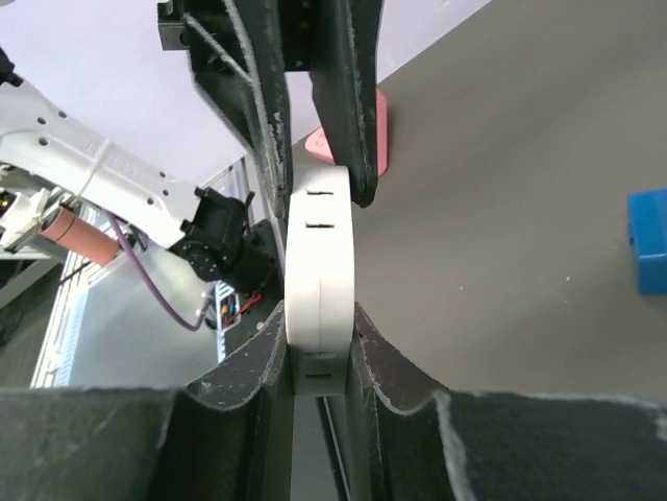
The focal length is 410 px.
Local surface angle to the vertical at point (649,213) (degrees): 90 degrees
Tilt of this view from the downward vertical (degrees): 46 degrees
